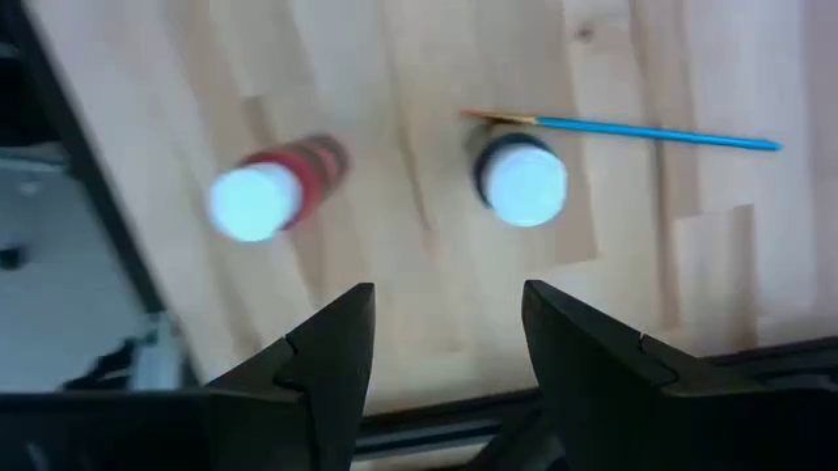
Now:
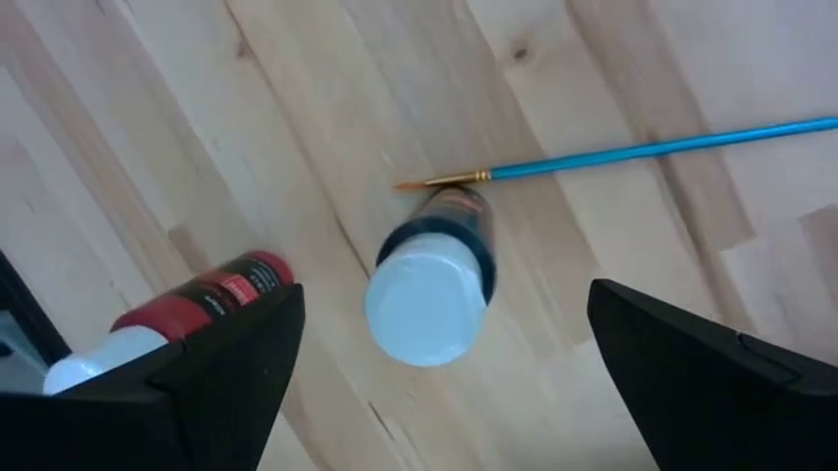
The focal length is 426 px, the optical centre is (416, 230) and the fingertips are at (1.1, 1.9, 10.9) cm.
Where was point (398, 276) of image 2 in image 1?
[518, 165]
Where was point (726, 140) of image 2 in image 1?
[702, 140]
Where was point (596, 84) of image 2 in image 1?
[631, 72]
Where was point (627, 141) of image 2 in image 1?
[639, 122]
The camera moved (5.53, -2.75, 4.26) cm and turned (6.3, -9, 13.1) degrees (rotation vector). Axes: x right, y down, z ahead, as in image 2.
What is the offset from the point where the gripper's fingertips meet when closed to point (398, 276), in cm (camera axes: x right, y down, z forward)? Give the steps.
In image 1: (518, 165)
Lens distortion: small
Corrected for the turn = (518, 165) rotated by (-6.3, 9, -13.1) degrees = (577, 180)
Shift in x = 577 - 398 = 179 px
Pixels from centre = 577 - 416 = 161 px
Depth = (focal length · move right - pixels from centre · move ahead) / shift = (426 · 5.53 - 161 · 4.26) / 179 = (2355.78 - 685.86) / 179 = 1669.92 / 179 = 9.3 cm
Right of the camera = (x - centre x) · depth / focal length = (398 - 416) · 9.3 / 426 = -0.4 cm
Down from the camera = (y - centre y) · depth / focal length = (276 - 230) · 9.3 / 426 = 1.0 cm
Offset = (right, down, depth) - fingertips = (-0.4, 1.0, 9.3) - (1.1, 1.9, 10.9) = (-1.5, -0.9, -1.6) cm
If I closed now, would that point be between the fingertips? maybe
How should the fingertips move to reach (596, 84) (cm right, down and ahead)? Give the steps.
In image 1: (631, 72)
Lens distortion: small
Corrected for the turn = (631, 72) rotated by (-6.3, 9, -13.1) degrees = (671, 58)
Shift in x = 671 - 596 = 75 px
Pixels from centre = 671 - 416 = 255 px
Depth = (focal length · move right - pixels from centre · move ahead) / shift = (426 · 5.53 - 255 · 4.26) / 75 = (2355.78 - 1086.3) / 75 = 1269.48 / 75 = 16.9 cm
Right of the camera = (x - centre x) · depth / focal length = (596 - 416) · 16.9 / 426 = 7.1 cm
Down from the camera = (y - centre y) · depth / focal length = (84 - 230) · 16.9 / 426 = -5.8 cm
Offset = (right, down, depth) - fingertips = (7.1, -5.8, 16.9) - (1.1, 1.9, 10.9) = (6.0, -7.7, 6.0) cm
If I closed now, would that point be between the fingertips? no
